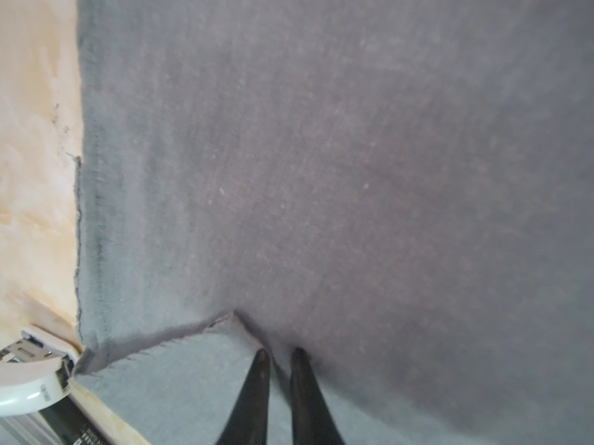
Operator: How much space is there between your fingertips and the stapler seen at (18,385)? Roughly is fine.
Robot: Around 15 cm to the stapler seen at (18,385).
